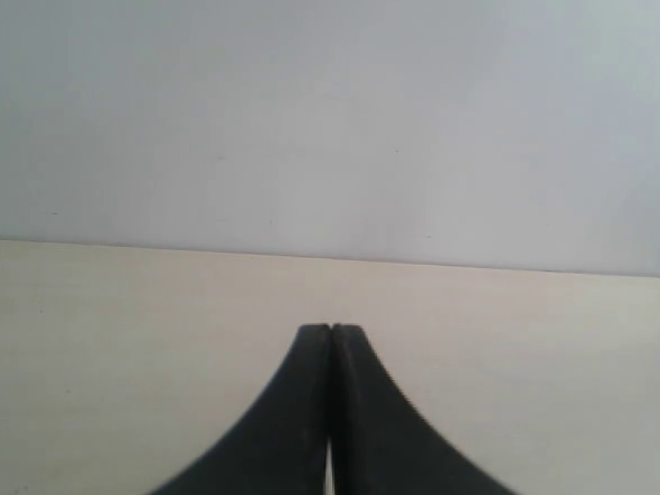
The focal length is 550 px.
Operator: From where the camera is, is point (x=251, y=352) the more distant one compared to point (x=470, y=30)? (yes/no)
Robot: No
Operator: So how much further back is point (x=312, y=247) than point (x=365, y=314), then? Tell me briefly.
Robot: Measured from the camera, point (x=312, y=247) sits behind point (x=365, y=314) by 4.6 in.
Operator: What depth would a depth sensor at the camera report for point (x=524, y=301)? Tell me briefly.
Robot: Point (x=524, y=301) has a depth from the camera of 30.7 in.
